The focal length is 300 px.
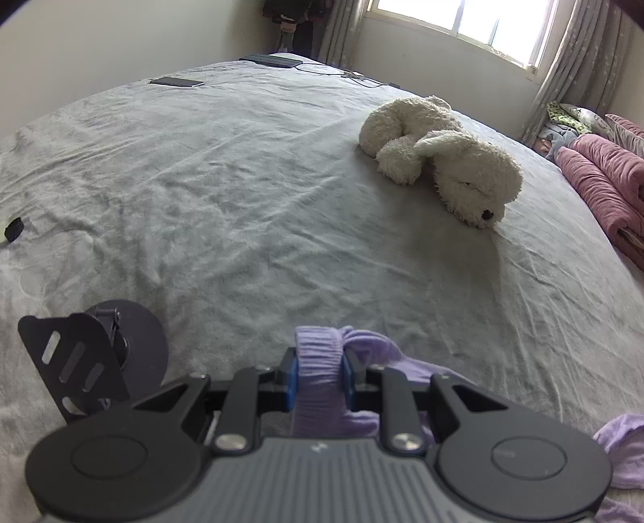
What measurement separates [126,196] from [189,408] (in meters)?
0.29

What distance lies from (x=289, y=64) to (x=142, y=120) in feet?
2.95

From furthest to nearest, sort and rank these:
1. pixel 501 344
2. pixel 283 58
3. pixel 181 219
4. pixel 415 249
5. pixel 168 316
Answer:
pixel 283 58, pixel 415 249, pixel 181 219, pixel 501 344, pixel 168 316

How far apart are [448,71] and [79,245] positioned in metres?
2.46

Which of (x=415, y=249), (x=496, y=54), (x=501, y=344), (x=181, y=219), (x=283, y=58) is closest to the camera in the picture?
(x=501, y=344)

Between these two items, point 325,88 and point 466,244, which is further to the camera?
point 325,88

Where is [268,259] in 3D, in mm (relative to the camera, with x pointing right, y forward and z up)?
(-40, 238, 19)

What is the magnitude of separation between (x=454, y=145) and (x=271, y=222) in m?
0.24

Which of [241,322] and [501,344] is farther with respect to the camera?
[501,344]

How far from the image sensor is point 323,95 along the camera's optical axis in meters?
0.70

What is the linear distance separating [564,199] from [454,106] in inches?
65.44

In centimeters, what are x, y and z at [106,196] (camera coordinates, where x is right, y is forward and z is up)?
(-23.4, 26.3, 9.7)

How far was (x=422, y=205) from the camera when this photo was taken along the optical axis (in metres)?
0.36

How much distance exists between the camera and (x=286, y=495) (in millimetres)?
45

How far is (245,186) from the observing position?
308mm

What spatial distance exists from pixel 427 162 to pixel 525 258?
198 mm

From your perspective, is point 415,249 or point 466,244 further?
point 466,244

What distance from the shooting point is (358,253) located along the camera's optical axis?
10.59 inches

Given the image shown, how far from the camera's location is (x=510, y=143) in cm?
95.1

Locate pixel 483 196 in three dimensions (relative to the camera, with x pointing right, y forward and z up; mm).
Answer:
(215, 338, 113)

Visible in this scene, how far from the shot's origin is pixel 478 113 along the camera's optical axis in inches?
70.27

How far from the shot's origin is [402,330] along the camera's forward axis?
22.0 centimetres

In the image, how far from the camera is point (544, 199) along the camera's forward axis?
0.57 metres
